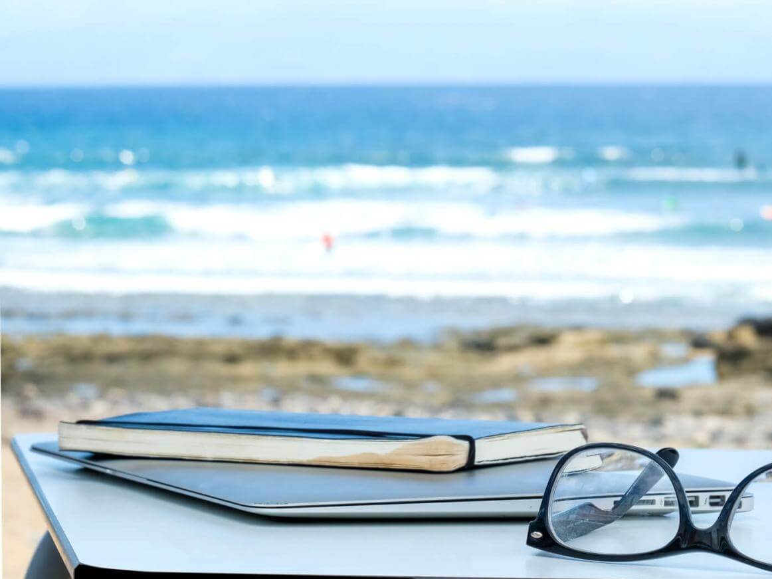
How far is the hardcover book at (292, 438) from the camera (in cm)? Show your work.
Edges: (59, 428), (567, 452)
Real span: about 20.9 cm
Span in pixels = sqrt((567 - 59)^2 + (452 - 428)^2) = 509 px
Focal length: about 3230 px
Distance = focal length * real span / span in pixels = 3230 * 20.9 / 509 = 132.6 cm
